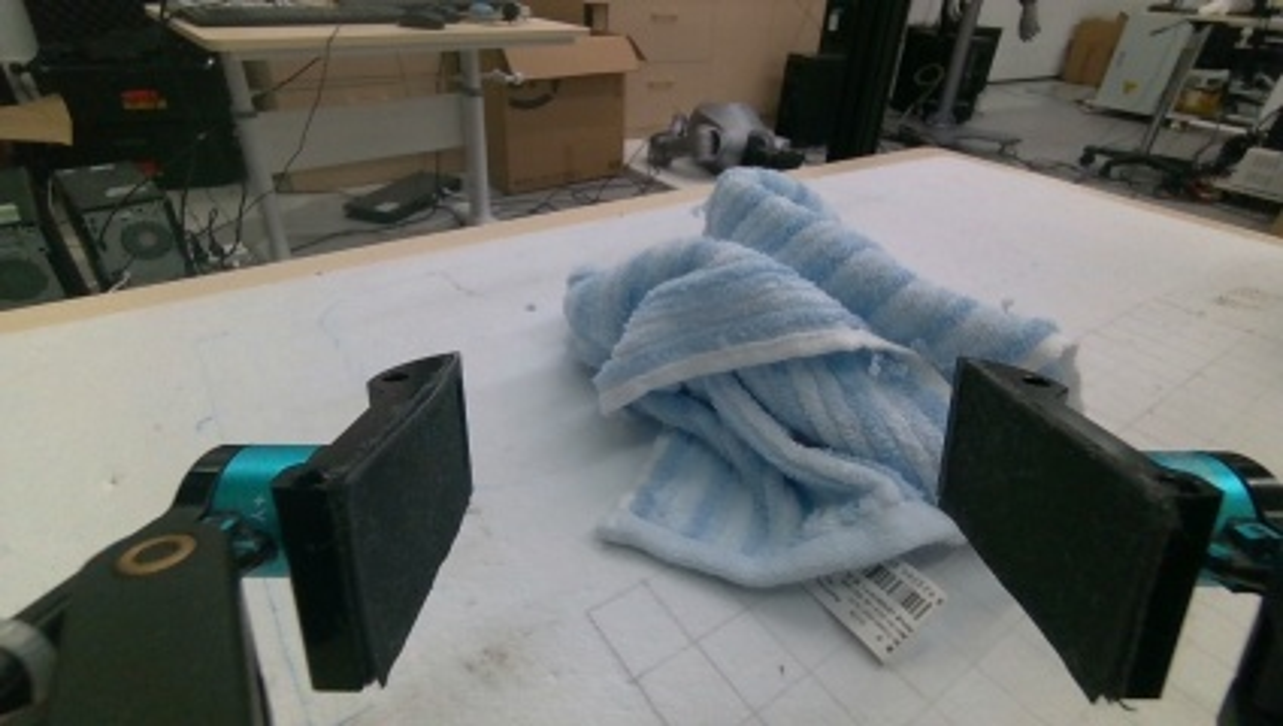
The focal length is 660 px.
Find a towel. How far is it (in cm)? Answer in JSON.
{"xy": [764, 337], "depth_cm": 20.1}
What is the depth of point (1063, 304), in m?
0.38
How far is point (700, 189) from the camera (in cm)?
52.3
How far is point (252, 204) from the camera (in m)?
2.03
